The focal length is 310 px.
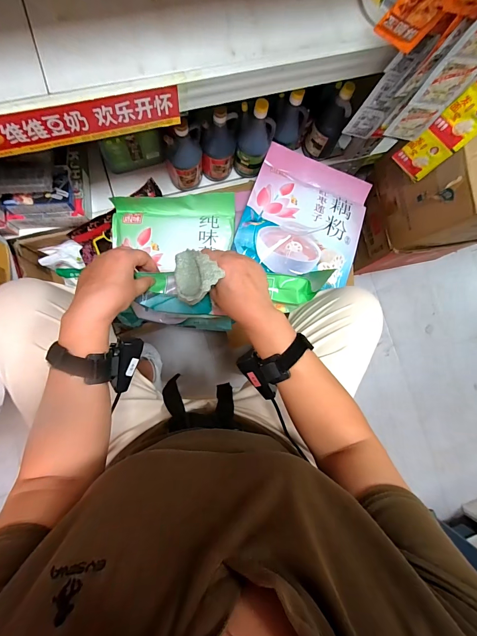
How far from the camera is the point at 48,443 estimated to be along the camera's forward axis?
328 mm

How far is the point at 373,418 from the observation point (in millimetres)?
1043

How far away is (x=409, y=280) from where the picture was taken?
104.9cm

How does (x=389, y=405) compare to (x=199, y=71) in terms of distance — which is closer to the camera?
(x=199, y=71)

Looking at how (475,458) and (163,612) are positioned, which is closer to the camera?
(163,612)

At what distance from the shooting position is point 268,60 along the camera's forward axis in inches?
19.12

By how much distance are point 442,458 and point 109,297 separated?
45.08 inches

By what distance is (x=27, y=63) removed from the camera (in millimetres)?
447

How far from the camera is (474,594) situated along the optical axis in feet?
0.681

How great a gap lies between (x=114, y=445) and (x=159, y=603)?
0.311m

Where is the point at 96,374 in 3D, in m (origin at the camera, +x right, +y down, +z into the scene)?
(-0.161, 0.064, 0.354)

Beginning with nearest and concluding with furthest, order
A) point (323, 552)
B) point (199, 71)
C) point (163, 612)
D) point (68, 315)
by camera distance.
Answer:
point (163, 612) → point (323, 552) → point (68, 315) → point (199, 71)

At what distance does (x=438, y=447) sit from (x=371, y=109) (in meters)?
1.005

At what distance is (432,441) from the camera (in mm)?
1022

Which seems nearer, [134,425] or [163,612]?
[163,612]

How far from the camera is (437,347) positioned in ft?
3.404

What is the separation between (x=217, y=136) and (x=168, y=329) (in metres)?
0.531

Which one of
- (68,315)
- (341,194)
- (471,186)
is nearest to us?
(68,315)

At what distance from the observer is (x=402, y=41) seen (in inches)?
16.73

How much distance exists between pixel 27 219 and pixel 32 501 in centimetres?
66.5

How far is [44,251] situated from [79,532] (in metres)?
0.772

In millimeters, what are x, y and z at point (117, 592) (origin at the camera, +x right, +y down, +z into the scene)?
(-73, 166, 189)

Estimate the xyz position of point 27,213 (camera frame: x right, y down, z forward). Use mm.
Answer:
(-479, -237, 707)
